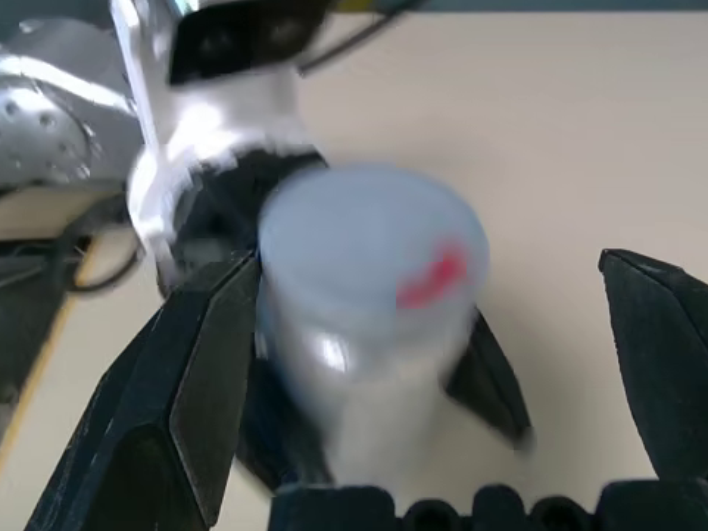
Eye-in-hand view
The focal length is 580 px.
Input: I'm trying to figure out if pixel <12, 68> or pixel <537, 346> is closer to the camera. Which?
Output: Pixel <12, 68>
Input: I'm trying to figure out if pixel <540, 41> or pixel <539, 469> is closer to the camera. Which?
Output: Pixel <539, 469>
Input: I'm trying to figure out if pixel <165, 505> or pixel <249, 146> is closer to the camera. Which?
Output: Pixel <165, 505>
Input: What's the depth of pixel <568, 116> in this frame?
Output: 0.471 m
